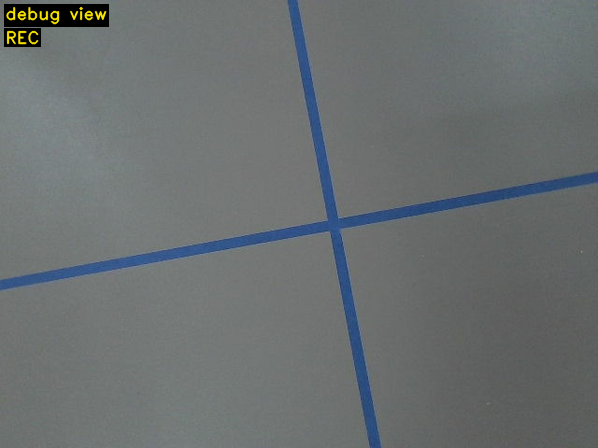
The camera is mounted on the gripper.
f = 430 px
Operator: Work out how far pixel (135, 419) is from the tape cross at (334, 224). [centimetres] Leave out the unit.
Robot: 26.3
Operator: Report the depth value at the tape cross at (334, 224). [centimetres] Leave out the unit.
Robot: 41.6
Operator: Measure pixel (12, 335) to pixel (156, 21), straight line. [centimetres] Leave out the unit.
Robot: 34.8
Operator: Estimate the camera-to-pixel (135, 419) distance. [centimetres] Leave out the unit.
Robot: 40.9
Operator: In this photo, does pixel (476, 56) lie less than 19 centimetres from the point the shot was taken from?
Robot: no
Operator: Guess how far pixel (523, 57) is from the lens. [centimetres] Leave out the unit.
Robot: 42.0
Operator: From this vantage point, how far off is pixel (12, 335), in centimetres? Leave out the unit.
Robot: 42.5
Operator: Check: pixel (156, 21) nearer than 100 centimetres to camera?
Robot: yes
